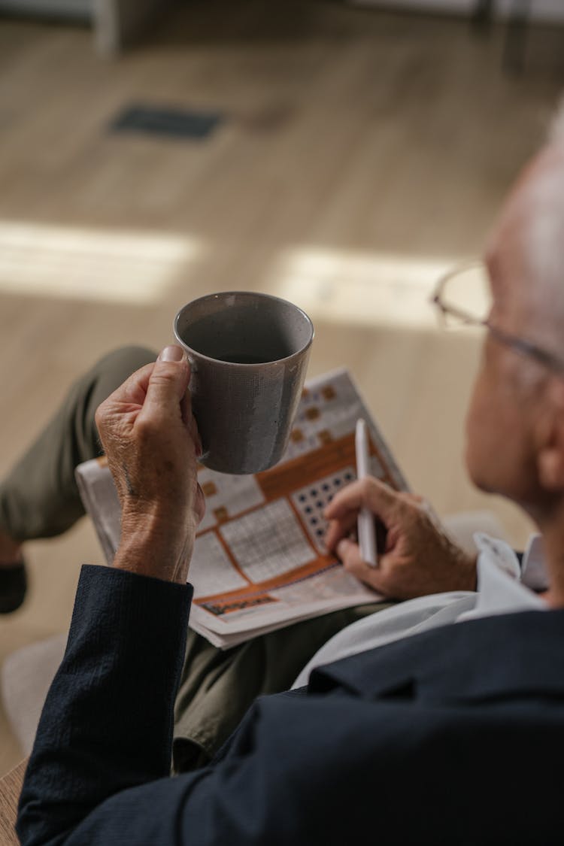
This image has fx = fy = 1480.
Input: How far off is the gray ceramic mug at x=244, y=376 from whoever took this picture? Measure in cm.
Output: About 102.4 cm
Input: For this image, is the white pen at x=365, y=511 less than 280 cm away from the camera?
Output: Yes
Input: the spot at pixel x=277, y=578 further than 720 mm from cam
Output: Yes
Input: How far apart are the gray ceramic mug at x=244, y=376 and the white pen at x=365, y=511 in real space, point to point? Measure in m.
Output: About 0.293 m
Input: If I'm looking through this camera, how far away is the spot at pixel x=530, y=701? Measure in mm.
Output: About 887 mm
